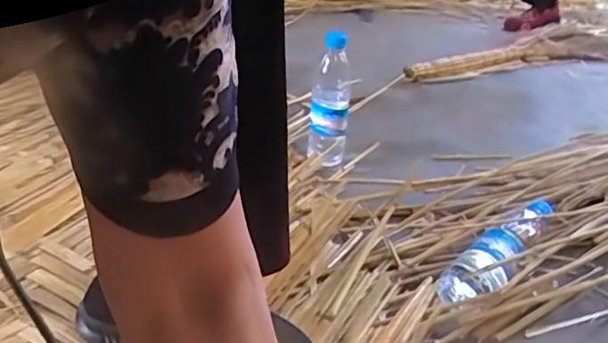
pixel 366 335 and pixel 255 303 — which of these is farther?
pixel 366 335

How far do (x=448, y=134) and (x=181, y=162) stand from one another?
105.3cm

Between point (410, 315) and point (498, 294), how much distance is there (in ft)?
0.363

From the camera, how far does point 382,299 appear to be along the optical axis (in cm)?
67.5

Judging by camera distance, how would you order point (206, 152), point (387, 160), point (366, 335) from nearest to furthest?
1. point (206, 152)
2. point (366, 335)
3. point (387, 160)

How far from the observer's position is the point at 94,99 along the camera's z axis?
233 millimetres

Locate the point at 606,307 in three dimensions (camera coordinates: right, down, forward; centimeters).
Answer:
(37.1, 16.7, 73.5)

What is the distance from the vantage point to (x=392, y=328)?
2.049ft

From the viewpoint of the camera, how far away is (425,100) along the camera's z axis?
133.7 centimetres

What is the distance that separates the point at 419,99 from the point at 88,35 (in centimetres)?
116.1

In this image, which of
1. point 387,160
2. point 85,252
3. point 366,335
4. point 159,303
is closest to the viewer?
point 159,303

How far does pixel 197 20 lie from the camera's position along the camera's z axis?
22.3cm

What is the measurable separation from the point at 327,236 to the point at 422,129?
53.2 cm

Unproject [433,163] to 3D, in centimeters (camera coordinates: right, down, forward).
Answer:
(23.5, -1.5, 108.5)

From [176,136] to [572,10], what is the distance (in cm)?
253.0

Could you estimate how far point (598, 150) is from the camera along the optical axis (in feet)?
3.566

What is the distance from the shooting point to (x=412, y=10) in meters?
2.192

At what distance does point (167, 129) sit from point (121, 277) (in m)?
0.091

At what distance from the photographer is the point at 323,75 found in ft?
3.259

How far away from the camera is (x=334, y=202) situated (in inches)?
31.94

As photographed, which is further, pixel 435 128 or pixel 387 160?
pixel 435 128

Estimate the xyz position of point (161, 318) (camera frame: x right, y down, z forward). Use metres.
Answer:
(-0.067, 0.069, 0.283)
